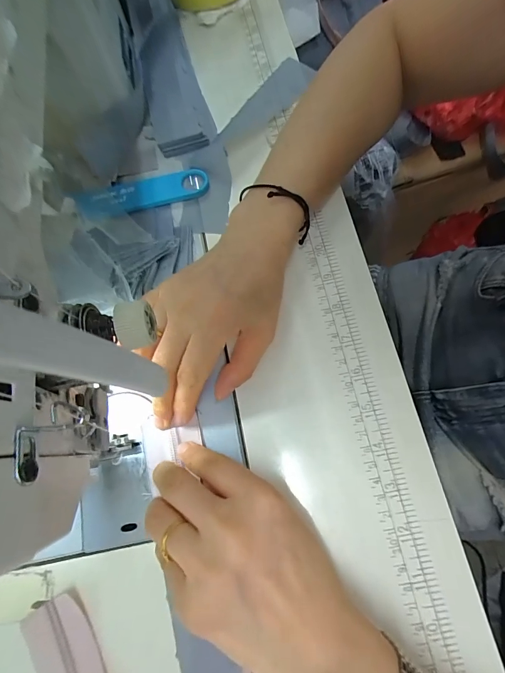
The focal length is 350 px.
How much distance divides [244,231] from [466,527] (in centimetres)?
42.5

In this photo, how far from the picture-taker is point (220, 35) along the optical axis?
34.9 cm

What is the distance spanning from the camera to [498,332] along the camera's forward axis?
358 mm

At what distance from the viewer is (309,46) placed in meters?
0.490

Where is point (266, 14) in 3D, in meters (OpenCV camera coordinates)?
(0.014, -0.322, 0.350)

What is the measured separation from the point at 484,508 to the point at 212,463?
368 millimetres

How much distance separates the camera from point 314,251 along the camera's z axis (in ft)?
0.926

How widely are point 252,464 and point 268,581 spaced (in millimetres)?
82

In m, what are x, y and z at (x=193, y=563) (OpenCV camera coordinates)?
(-0.028, 0.109, 0.168)

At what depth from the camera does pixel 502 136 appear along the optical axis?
517 millimetres

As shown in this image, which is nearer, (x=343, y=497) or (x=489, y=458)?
(x=343, y=497)

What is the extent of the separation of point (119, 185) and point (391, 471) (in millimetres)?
313

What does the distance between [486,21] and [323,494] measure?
33.3cm

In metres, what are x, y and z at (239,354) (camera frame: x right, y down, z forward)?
(-0.009, 0.012, 0.241)

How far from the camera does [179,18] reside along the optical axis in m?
0.354

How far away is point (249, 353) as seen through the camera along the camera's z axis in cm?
24.2

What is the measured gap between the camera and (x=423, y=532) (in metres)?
0.221

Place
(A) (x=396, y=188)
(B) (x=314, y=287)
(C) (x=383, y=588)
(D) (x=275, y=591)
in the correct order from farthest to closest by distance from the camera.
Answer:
(A) (x=396, y=188)
(B) (x=314, y=287)
(C) (x=383, y=588)
(D) (x=275, y=591)

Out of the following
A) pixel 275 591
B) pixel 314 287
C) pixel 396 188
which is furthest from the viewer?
pixel 396 188

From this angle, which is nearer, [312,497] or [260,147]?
[312,497]

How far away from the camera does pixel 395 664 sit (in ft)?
0.549

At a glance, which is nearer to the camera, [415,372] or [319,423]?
[319,423]

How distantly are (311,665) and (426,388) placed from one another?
34.3 centimetres
